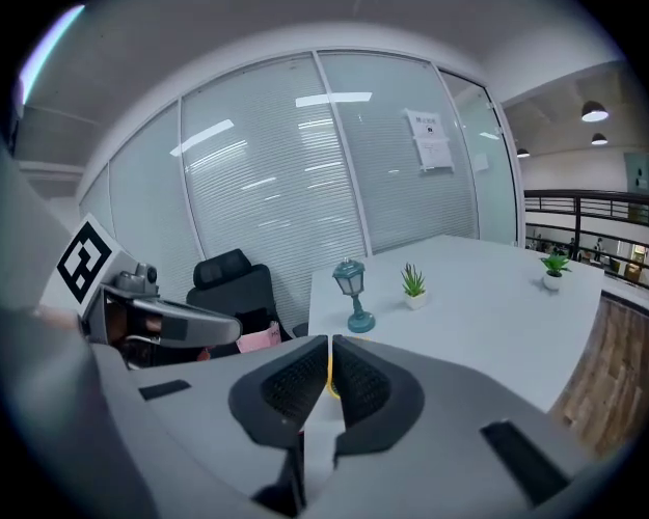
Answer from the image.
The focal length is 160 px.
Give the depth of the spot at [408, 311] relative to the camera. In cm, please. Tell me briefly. Estimated at 38.6cm.
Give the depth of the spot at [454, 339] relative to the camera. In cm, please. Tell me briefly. Estimated at 24.6cm.
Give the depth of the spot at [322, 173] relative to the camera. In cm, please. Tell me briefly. Estimated at 89.5cm.
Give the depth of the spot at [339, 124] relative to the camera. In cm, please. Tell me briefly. Estimated at 81.6cm.
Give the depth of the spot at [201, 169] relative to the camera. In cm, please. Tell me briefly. Estimated at 81.3cm.
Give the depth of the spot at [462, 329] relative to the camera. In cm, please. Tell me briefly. Estimated at 25.8cm.
